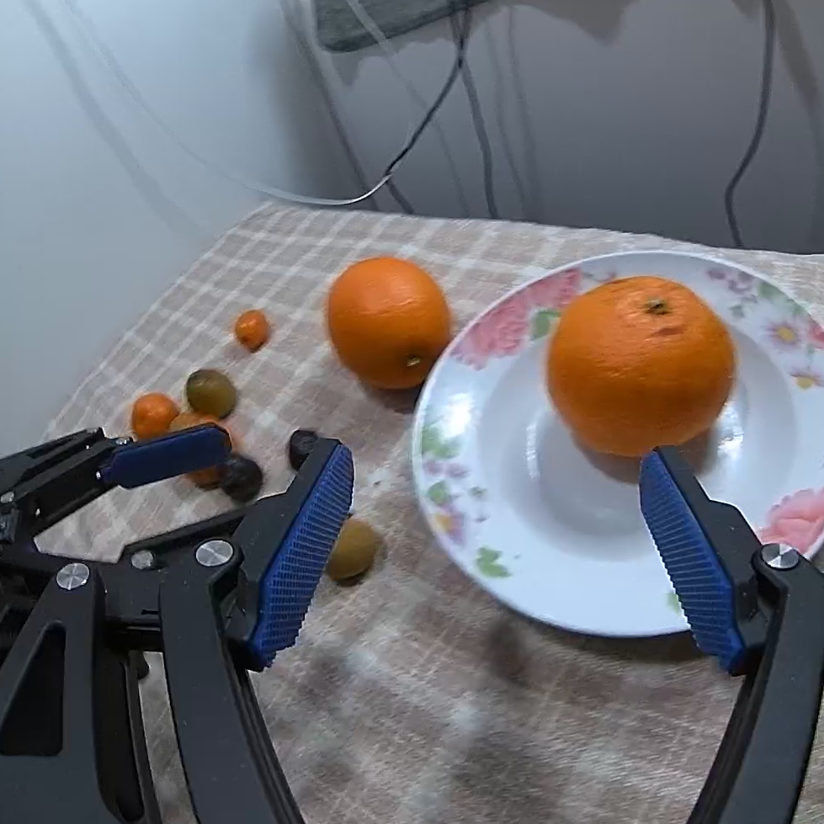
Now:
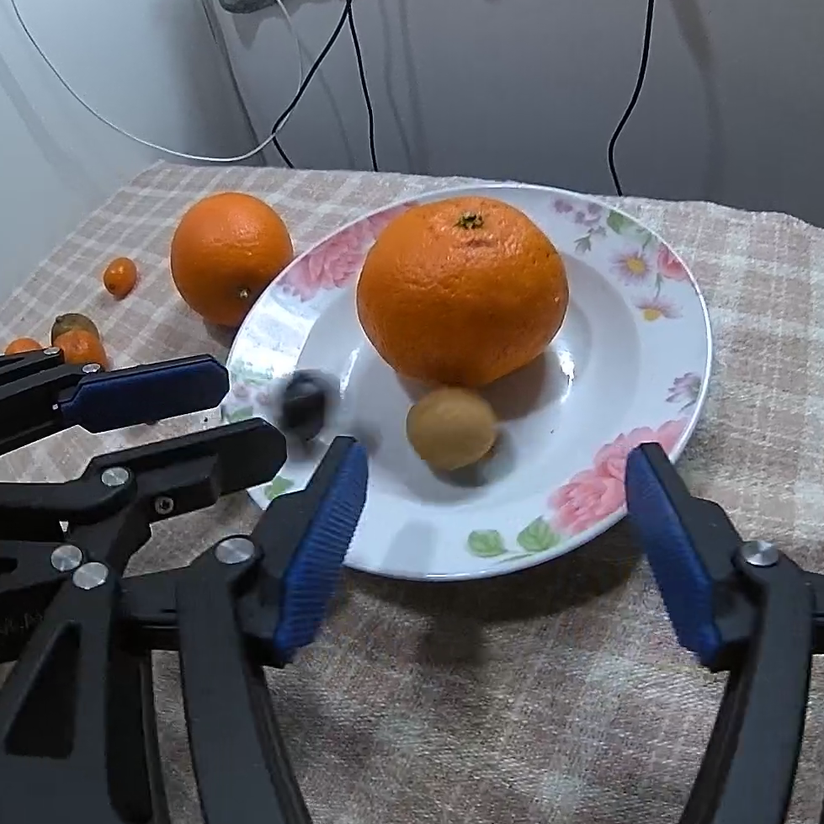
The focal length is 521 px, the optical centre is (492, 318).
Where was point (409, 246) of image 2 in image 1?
[602, 334]
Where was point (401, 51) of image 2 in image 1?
[513, 93]
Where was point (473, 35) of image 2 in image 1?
[587, 79]
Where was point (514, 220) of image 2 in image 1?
[692, 304]
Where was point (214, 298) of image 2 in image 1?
[382, 366]
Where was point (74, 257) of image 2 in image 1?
[189, 302]
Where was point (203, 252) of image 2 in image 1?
[370, 322]
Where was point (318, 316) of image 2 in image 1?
[494, 386]
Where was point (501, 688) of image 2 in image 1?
[683, 717]
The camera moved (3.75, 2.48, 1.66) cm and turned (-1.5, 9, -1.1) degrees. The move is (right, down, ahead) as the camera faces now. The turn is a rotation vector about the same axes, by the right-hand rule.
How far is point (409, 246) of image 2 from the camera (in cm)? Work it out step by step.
Same point in image 1: (602, 334)
Lens distortion: small
Without the rotation = (602, 334) rotated by (1.5, -9, 1.1) degrees = (518, 321)
Disparity in x = 518 − 409 = 109 px
Pixels from centre = 518 − 492 = 26 px
Depth = (focal length × move right − pixels from centre × move ahead) ÷ disparity = (521 × 3.75 − 26 × 1.66) ÷ 109 = (1953.75 − 43.16) ÷ 109 = 1910.59 ÷ 109 = 17.5 cm
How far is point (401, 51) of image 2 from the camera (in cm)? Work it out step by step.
Same point in image 1: (513, 93)
Lens distortion: too large to triangulate
Depth ≈ 43.7 cm
